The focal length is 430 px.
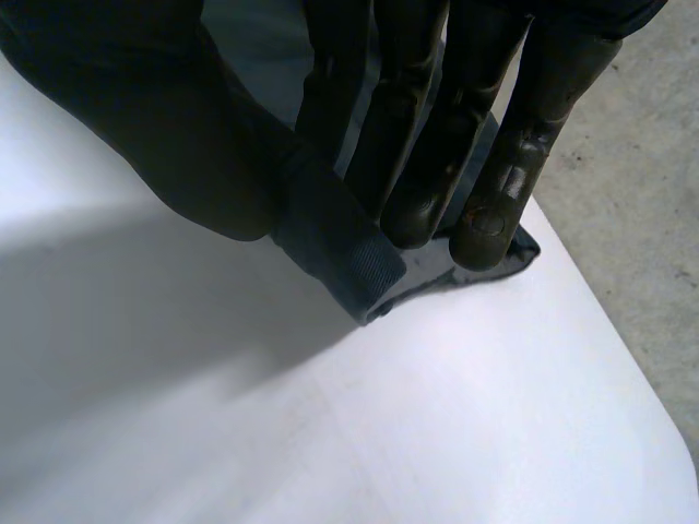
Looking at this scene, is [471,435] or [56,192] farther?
[471,435]

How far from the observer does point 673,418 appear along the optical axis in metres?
0.604

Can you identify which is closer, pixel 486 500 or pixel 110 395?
pixel 110 395

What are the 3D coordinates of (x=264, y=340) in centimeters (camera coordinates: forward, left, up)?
(20.2, 3.8, -3.8)

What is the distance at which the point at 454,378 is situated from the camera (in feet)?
0.935

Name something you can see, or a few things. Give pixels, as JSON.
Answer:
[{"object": "cloth", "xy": [343, 247]}]

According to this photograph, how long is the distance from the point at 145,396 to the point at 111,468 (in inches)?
0.99

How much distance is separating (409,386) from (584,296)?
0.446 meters

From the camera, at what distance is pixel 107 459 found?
5.53 inches

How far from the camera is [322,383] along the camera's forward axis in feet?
0.697

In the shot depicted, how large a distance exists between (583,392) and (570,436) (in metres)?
0.079

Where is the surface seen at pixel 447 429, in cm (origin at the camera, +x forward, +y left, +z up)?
(25.7, -6.1, -10.3)

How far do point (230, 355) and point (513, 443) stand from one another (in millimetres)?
219

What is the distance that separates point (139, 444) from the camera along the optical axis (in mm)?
148

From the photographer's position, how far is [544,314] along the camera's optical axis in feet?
1.476

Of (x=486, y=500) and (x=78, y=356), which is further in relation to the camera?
(x=486, y=500)

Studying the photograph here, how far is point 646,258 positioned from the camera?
0.576m

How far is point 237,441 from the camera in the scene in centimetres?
17.0
